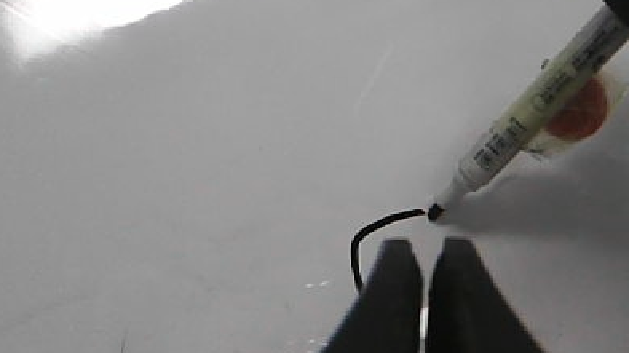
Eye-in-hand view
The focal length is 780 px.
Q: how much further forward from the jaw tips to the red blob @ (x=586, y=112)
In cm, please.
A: 16.1cm
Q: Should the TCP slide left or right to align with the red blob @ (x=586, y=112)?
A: right
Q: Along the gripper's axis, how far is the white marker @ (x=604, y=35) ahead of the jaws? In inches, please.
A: 6.0in
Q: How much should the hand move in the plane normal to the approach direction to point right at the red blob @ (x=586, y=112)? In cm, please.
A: right by 6.1cm; down by 4.1cm
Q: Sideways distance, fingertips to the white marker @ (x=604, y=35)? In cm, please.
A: right by 6.2cm
